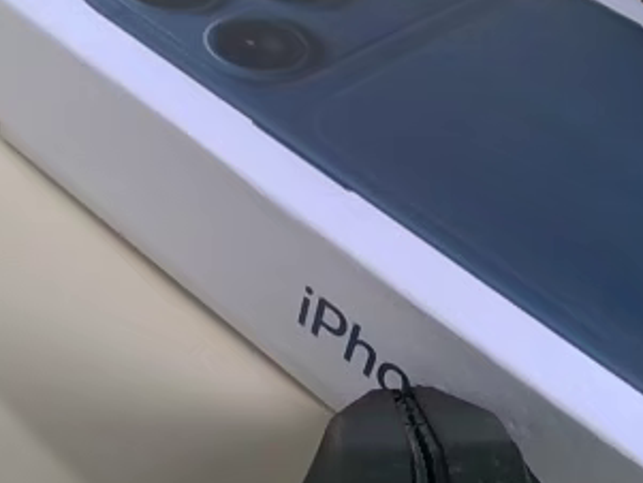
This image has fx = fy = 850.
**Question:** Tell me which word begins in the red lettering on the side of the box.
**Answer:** The lettering is dark rather than red, and the visible part reads "iPho".

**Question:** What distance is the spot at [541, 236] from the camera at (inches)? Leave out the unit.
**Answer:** 4.0

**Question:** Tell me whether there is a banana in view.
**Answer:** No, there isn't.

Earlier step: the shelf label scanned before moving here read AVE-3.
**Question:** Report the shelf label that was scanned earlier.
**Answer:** AVE-3

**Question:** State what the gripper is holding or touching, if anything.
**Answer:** The gripper's dark fingers are closed together with nothing visible between them, right by the side of the white box, though it's unclear whether they touch it.

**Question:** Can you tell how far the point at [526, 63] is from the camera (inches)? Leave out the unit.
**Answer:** 5.2

